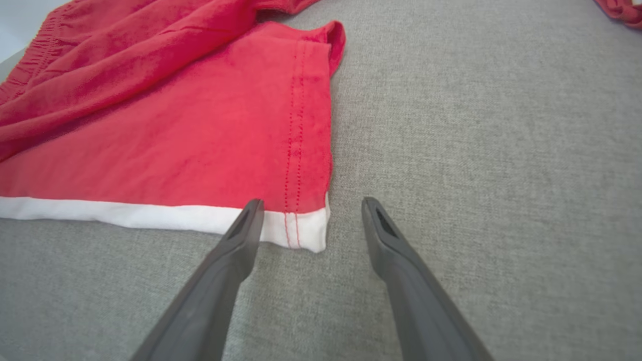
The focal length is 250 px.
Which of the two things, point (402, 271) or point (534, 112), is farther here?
point (534, 112)

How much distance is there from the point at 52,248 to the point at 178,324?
13.9cm

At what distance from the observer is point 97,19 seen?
0.194 metres

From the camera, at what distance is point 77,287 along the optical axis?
120 mm

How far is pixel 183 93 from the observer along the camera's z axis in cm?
16.6

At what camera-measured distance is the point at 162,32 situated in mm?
162

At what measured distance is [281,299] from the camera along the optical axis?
98 millimetres

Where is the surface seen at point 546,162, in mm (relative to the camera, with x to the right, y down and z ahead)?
(97, -16, 103)

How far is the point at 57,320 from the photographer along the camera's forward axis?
11.4 cm

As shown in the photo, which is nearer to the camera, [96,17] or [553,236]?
[553,236]

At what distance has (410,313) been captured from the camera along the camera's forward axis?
66mm

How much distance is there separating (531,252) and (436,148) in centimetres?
5.6

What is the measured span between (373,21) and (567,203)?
0.174 m

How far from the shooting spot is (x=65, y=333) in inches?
4.32

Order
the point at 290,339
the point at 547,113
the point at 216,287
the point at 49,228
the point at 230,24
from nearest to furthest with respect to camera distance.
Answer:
the point at 216,287 < the point at 290,339 < the point at 547,113 < the point at 49,228 < the point at 230,24

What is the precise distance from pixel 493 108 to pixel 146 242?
0.615ft

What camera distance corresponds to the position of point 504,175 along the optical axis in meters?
0.104

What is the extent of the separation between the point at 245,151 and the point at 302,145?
3.6 cm

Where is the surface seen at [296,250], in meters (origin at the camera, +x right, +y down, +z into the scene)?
(-0.010, 0.022, 0.105)

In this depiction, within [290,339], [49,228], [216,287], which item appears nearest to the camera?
[216,287]

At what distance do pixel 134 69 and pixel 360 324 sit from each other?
202mm

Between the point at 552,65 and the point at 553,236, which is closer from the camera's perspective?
the point at 553,236

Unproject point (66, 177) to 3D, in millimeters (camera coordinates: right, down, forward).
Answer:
(-156, -14, 146)
